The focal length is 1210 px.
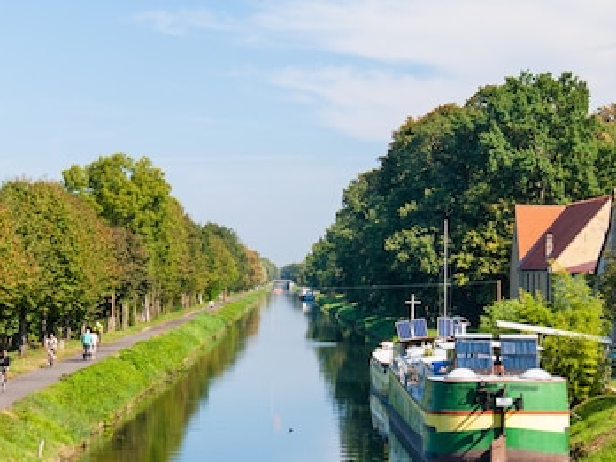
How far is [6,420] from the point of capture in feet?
142

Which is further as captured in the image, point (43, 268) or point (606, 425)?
point (43, 268)

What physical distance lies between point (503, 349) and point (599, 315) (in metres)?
8.56

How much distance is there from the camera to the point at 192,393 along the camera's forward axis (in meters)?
72.5

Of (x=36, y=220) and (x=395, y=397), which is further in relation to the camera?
(x=36, y=220)

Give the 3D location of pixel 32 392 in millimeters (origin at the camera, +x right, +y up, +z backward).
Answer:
(-11993, -7020, -52125)

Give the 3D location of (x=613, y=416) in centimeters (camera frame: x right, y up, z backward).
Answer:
(1154, -705, -4655)

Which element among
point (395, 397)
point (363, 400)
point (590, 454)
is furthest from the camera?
point (363, 400)

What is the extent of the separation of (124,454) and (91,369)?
16.5 meters

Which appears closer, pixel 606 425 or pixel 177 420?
pixel 606 425

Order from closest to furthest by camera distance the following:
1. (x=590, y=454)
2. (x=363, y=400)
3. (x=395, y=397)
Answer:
(x=590, y=454) → (x=395, y=397) → (x=363, y=400)

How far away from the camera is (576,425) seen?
161 ft

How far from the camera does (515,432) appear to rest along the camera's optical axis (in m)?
44.0

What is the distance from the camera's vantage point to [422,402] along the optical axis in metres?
47.5

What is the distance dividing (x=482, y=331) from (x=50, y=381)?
25490 mm

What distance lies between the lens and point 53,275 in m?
75.8

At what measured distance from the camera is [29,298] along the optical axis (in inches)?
2803

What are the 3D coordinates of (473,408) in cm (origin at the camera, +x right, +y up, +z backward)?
(600, -644, -4438)

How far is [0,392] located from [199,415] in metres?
13.4

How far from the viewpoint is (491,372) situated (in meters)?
47.4

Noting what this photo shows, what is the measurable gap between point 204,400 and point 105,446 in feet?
64.7

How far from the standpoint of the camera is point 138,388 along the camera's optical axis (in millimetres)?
68348

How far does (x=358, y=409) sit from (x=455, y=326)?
906cm
